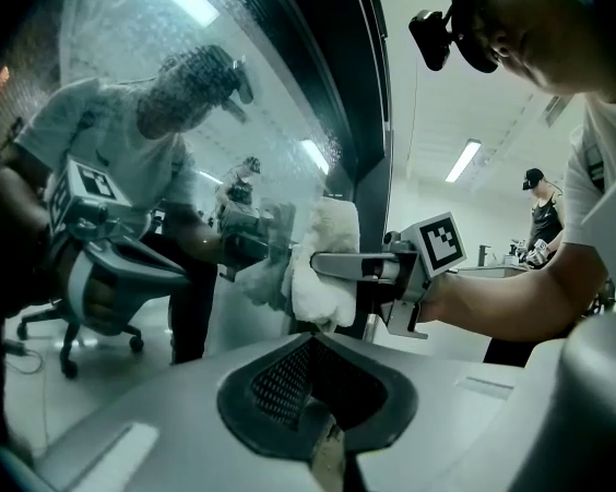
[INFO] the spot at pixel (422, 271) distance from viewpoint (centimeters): 16.3
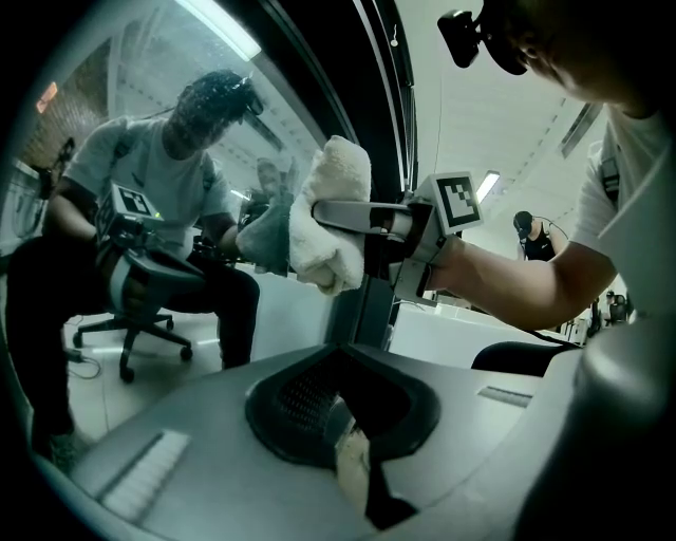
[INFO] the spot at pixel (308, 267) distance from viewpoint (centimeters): 17.1
